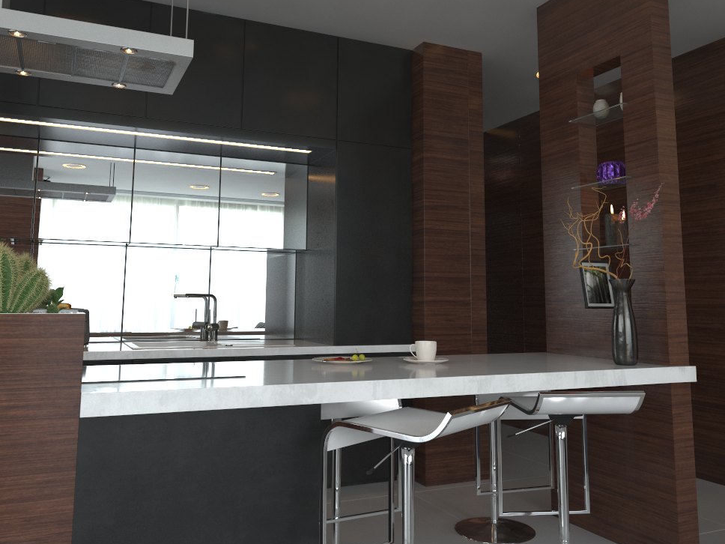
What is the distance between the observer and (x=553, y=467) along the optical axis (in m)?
2.94

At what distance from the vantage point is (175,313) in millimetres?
4006

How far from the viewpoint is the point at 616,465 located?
2910 millimetres

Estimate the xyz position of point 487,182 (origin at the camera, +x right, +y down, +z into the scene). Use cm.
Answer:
(113, -81, 591)

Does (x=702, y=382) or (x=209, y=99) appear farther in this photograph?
(x=702, y=382)

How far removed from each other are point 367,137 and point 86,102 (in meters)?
1.53

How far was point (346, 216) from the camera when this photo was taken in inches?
148

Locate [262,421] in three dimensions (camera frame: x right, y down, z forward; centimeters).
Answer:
(-32, 47, 215)

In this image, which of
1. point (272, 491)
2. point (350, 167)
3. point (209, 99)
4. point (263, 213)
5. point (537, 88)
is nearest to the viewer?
point (272, 491)

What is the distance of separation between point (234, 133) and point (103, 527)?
7.02ft

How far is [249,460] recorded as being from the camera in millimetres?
2123

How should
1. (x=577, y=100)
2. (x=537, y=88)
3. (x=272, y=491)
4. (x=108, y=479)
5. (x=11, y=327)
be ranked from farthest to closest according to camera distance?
(x=537, y=88) > (x=577, y=100) > (x=272, y=491) > (x=108, y=479) > (x=11, y=327)

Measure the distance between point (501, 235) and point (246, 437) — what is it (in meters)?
4.01

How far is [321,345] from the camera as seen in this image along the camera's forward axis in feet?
12.1

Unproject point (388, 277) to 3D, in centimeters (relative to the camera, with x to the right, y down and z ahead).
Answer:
(15, 3, 386)

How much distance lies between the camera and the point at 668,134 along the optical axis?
2723 mm

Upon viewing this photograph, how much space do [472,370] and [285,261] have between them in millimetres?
2134

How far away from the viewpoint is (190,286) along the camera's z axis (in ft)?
13.3

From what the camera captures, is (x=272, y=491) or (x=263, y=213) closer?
(x=272, y=491)

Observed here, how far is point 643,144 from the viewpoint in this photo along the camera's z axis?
2761 millimetres

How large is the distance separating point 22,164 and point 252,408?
7.38ft

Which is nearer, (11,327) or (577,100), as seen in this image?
(11,327)

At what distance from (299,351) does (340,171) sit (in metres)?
1.03
